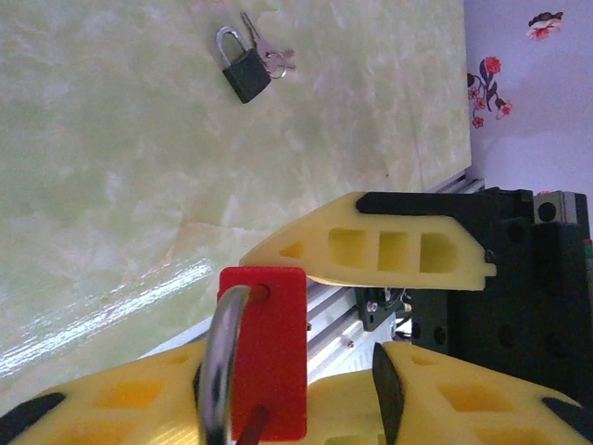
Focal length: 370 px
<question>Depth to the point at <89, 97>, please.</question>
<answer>0.207 m</answer>
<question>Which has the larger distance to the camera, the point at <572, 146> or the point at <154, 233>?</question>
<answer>the point at <572, 146></answer>
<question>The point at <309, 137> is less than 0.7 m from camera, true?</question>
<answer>yes</answer>
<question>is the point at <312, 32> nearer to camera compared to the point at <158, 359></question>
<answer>no</answer>
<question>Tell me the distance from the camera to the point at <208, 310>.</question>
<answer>0.274 m</answer>
